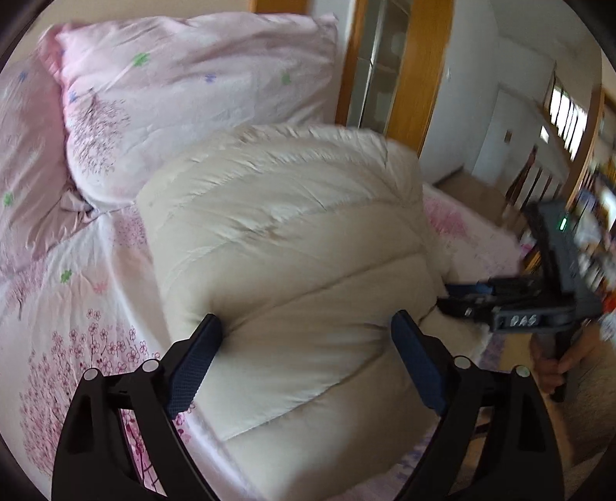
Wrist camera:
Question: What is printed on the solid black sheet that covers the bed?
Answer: The sheet is not solid black; it is a pale fabric with a pink floral pattern.

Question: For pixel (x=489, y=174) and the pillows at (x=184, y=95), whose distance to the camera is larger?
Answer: Pixel (x=489, y=174)

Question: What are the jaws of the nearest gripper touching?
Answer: A beige quilted item

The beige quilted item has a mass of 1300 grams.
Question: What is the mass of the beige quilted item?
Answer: 1300 grams

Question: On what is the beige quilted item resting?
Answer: The beige quilted item is resting on the bed.

